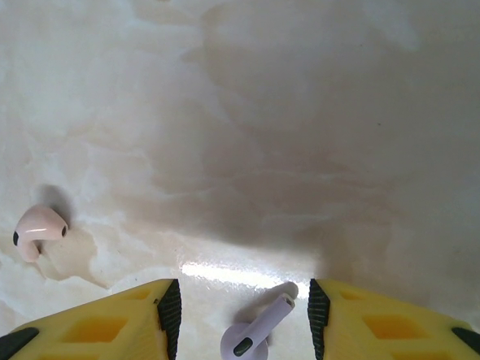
The lilac earbud near (x=244, y=347) sits 0.9 inches from the gripper's fingertips.
To touch the pink-beige earbud near (x=40, y=223), the robot must shift its gripper 3.0 inches to the left, 0.1 inches up and 1.2 inches forward.
